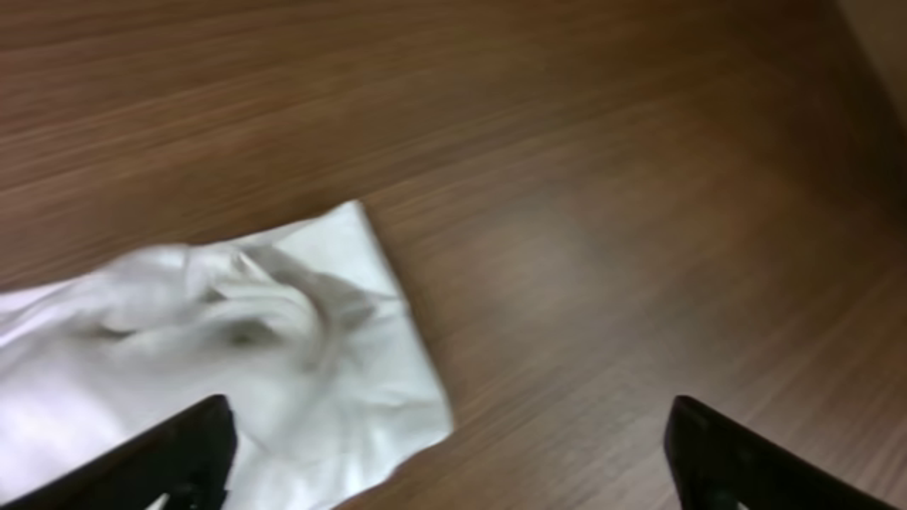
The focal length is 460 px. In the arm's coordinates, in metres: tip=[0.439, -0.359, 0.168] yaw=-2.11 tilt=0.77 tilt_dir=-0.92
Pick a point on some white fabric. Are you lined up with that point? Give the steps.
White fabric: pixel (260, 318)
Spot straight below the gripper: (344, 389)
Gap right in the picture ≈ -0.048 m
Gap up in the picture ≈ 0.037 m
Picture right, in the arm's axes = (cos(yaw), sin(yaw)) = (cos(-2.11), sin(-2.11)) = (-0.513, -0.858)
Picture up, in the arm's axes = (-sin(yaw), cos(yaw)) = (0.858, -0.513)
Move = gap right * picture right + gap up * picture up = -0.048 * (-0.513, -0.858) + 0.037 * (0.858, -0.513) = (0.056, 0.022) m
New position = tip + move = (0.439, -0.359) + (0.056, 0.022) = (0.495, -0.337) m
Distance to move = sqrt(0.056^2 + 0.022^2) = 0.060 m
Lined up (within 0.02 m)? 0.060 >= 0.02, so no
